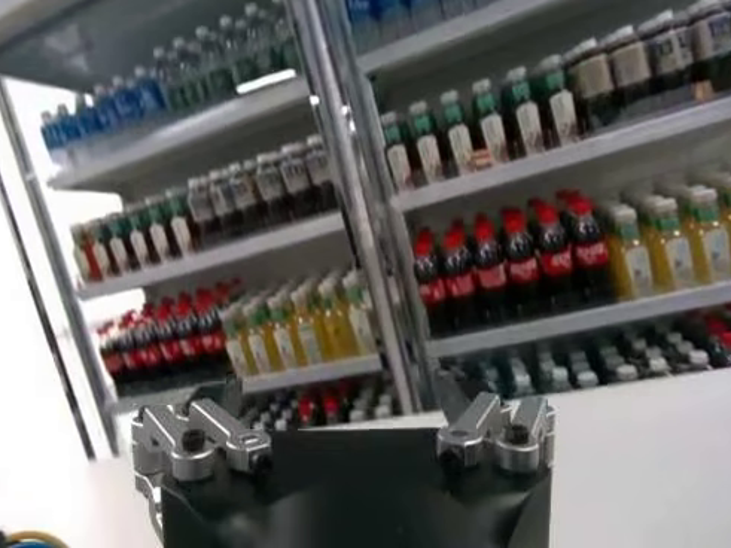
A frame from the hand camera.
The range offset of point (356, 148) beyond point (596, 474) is 2 ft.
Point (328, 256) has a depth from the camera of 5 ft.
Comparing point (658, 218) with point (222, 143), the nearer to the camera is point (658, 218).
